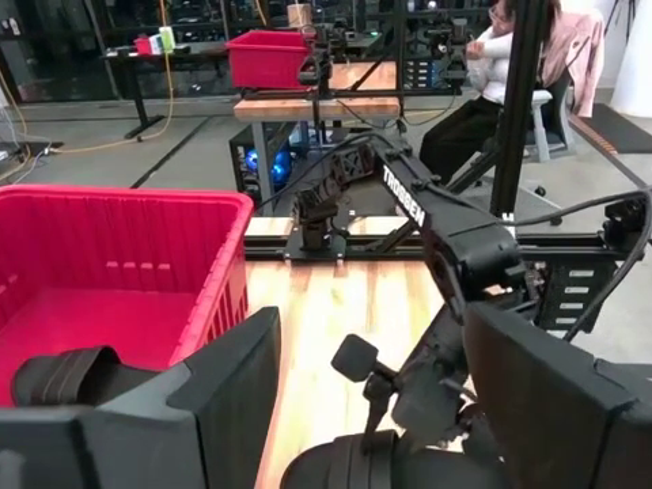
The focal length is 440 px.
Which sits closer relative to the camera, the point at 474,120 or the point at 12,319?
the point at 12,319

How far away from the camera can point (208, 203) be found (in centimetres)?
73.4

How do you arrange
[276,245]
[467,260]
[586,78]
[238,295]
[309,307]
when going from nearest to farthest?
[467,260] < [238,295] < [309,307] < [276,245] < [586,78]

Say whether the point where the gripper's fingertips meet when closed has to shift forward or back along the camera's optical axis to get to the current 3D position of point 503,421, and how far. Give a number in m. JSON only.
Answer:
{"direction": "back", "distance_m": 0.024}

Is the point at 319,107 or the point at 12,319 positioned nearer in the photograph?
the point at 12,319

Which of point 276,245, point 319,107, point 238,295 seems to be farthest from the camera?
point 319,107

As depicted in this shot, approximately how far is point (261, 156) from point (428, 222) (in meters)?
1.863

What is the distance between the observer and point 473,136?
8.100ft

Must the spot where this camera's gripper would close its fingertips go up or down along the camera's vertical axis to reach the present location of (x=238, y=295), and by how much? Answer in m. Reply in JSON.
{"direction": "down", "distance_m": 0.060}

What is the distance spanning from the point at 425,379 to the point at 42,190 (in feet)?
2.306

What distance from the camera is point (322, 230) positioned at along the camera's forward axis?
0.909 m

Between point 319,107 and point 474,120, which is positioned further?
point 474,120

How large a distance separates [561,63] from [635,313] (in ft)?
4.171

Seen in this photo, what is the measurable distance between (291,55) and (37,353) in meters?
1.759

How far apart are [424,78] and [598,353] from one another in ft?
5.202

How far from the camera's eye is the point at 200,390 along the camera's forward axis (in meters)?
0.064

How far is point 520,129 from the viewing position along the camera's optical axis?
74.2 cm

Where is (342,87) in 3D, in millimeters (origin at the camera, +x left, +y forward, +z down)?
(-81, 2058, -732)

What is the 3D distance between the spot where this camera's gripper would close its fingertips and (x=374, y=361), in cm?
35.6

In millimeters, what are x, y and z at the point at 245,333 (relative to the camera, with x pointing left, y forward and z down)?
(16, 88, 18)

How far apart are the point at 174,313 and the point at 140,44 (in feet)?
12.795

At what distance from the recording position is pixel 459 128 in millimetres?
2487

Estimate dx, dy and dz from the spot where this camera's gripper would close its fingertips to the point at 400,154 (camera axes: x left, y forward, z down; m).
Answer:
(-0.074, 0.406, -0.126)

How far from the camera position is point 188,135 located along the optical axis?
4385 millimetres

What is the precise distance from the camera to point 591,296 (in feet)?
2.930

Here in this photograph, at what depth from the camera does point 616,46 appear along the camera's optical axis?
4536mm

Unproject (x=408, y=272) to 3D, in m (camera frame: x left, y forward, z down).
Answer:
(-0.164, 0.875, 0.056)
